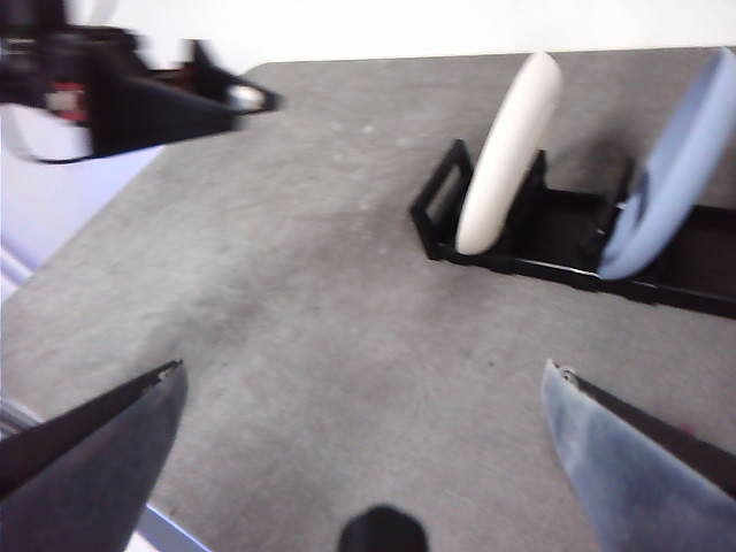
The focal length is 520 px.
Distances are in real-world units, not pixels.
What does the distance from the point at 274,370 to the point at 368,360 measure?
10.8cm

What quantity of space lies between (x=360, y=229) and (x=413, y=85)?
1.060 feet

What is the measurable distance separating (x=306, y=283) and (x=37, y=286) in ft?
1.611

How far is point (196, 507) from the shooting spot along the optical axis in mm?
484

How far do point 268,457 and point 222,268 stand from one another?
0.978ft

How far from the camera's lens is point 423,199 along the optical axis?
0.546 m

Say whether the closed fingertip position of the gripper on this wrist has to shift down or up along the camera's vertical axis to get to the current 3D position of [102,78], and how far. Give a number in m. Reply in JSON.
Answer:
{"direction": "up", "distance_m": 0.140}

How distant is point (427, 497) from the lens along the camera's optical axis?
1.382 feet

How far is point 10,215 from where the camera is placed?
1.350 meters

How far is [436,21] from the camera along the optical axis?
84.6 centimetres

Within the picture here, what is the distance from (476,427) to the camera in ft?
1.461

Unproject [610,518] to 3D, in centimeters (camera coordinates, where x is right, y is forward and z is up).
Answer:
(4.7, 10.5, -4.9)

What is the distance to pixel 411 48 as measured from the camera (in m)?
0.911

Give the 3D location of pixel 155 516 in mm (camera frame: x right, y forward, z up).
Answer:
(-210, 494, -230)

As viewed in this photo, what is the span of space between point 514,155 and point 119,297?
1.927ft

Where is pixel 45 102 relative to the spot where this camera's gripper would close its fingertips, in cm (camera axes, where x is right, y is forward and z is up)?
(-20.0, 18.0, 13.0)

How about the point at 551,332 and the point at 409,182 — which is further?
the point at 409,182

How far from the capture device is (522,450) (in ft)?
1.380

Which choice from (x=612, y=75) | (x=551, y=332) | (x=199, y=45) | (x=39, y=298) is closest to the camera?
(x=199, y=45)

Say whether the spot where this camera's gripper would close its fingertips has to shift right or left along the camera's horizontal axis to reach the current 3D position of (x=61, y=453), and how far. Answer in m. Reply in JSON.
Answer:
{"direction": "left", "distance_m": 0.049}

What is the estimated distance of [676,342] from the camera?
0.436m

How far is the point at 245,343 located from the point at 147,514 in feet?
0.635

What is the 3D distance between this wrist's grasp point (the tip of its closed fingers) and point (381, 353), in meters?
0.397

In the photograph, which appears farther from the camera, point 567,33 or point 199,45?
point 567,33

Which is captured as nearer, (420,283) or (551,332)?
(551,332)

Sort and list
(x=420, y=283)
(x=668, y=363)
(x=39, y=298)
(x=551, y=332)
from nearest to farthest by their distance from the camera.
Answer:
(x=668, y=363) → (x=551, y=332) → (x=420, y=283) → (x=39, y=298)

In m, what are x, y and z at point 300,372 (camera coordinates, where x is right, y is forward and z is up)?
(-0.081, 0.547, -0.103)
